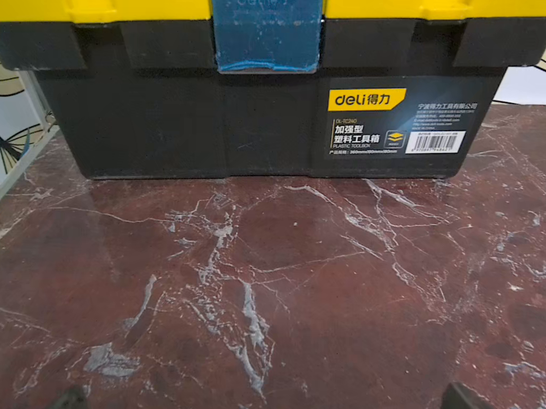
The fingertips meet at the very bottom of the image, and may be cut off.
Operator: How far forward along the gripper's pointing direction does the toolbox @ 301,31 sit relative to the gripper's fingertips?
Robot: 16.9cm ahead.
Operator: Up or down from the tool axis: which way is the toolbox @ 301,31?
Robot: Move up.
